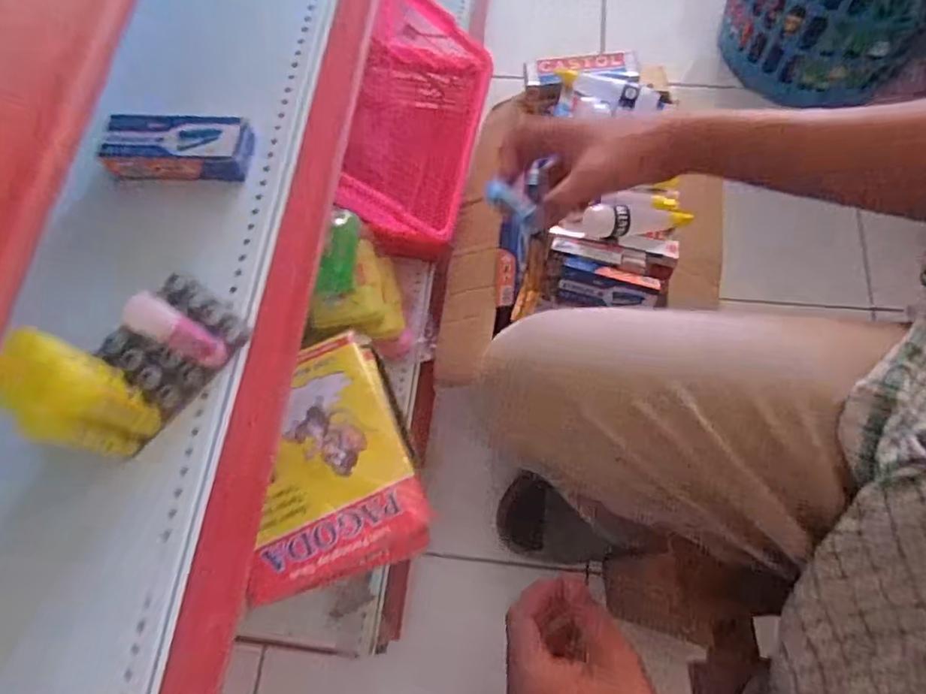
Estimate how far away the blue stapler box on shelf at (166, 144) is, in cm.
43.9
